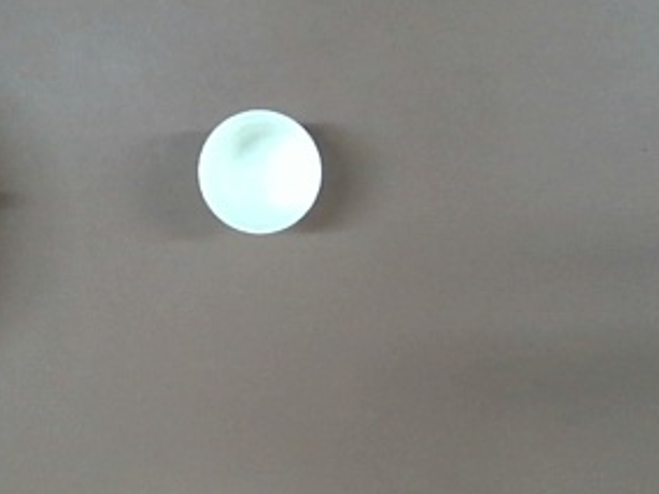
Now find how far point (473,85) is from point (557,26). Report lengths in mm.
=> 70 mm or so.
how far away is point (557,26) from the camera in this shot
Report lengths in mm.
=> Around 637 mm.
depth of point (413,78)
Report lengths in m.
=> Estimated at 0.640 m.
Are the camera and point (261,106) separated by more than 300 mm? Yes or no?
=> yes
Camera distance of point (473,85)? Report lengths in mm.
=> About 641 mm from the camera.
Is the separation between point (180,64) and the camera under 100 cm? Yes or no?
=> yes
